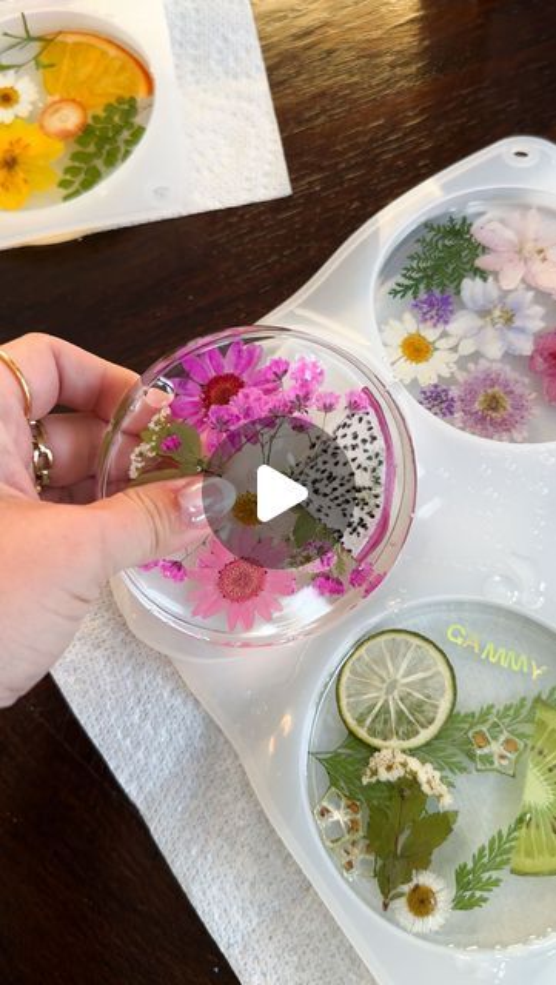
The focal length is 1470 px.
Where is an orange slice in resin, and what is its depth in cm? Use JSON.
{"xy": [93, 70], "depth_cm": 53.9}
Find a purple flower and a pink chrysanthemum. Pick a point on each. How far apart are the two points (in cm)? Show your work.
Purple flower: at (217, 380), depth ≈ 48.0 cm
Pink chrysanthemum: at (241, 580), depth ≈ 47.1 cm
Difference across the image ≈ 6.5 cm
Depth difference = 48.0 - 47.1 = 0.9 cm
Total distance = sqrt(difference across the image^2 + depth difference^2) = sqrt(6.5^2 + 0.9^2) = 6.6 cm
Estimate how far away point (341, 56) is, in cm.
53.5
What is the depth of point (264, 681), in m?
0.47
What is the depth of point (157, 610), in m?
0.47
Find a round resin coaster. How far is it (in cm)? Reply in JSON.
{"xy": [265, 464], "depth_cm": 46.6}
